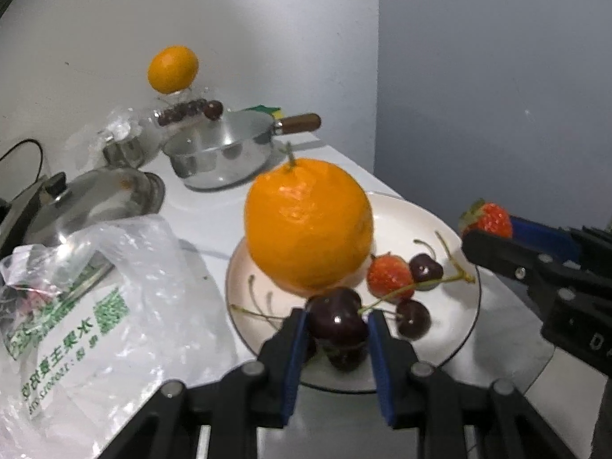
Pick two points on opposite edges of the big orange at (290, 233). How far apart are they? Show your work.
True size ≈ 8.3 cm
Opposite edges: (251, 255), (364, 193)
Size in pixels = √((364 - 251)² + (255 - 193)²) = 129 px
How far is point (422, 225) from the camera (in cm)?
23.1
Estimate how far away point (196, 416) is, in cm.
6.1
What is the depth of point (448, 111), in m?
0.357
